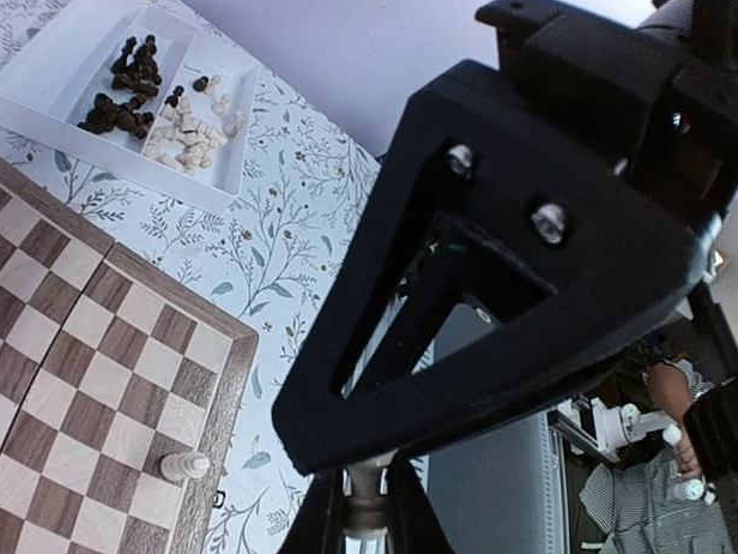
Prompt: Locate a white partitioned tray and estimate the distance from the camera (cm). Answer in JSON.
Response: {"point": [58, 52], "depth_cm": 30.1}

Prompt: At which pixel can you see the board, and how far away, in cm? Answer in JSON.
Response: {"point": [67, 349], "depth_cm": 21.2}

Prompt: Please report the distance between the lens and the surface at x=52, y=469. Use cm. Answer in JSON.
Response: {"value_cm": 17.2}

